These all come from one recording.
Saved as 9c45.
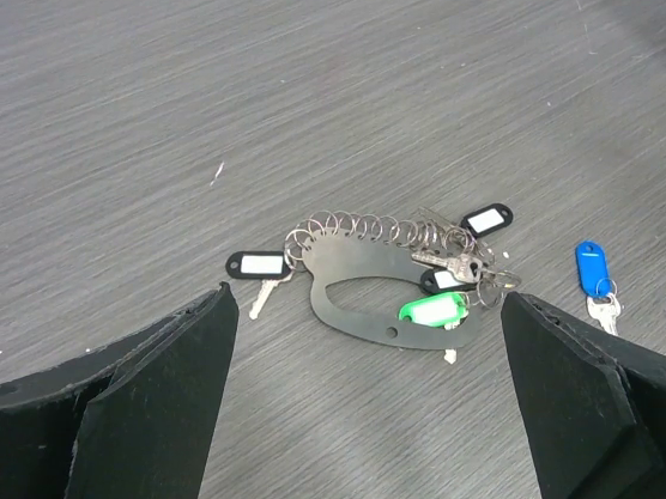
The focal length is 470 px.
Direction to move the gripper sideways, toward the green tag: right.
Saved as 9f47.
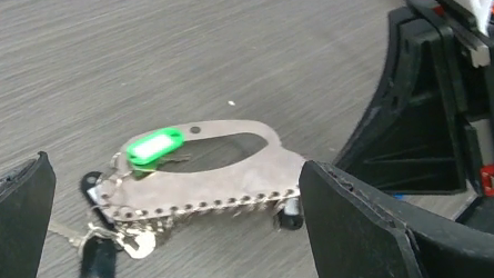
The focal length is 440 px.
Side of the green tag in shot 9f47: left.
